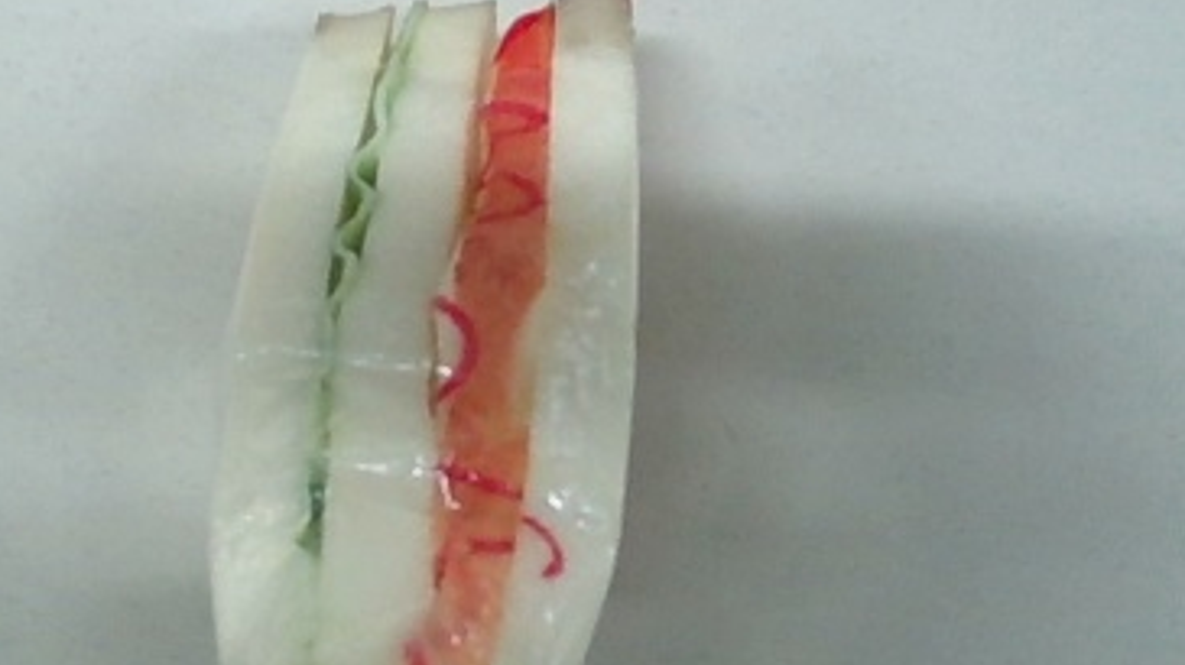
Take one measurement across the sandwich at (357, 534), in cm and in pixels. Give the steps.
True span ≈ 4.3 cm
Edge pixels: (213, 520), (614, 561)
Apparent span = √((614 − 213)² + (561 − 520)²) = 403 px
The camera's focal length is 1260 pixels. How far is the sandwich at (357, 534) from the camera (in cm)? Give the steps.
Distance = focal length × true span / apparent span = 1260 × 4.3 / 403 = 13.4 cm
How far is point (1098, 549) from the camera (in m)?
0.243
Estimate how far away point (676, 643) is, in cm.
24.7
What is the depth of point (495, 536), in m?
0.129
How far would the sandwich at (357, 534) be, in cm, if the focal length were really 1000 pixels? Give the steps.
Distance = focal length × true span / apparent span = 1000 × 4.3 / 403 = 10.7 cm
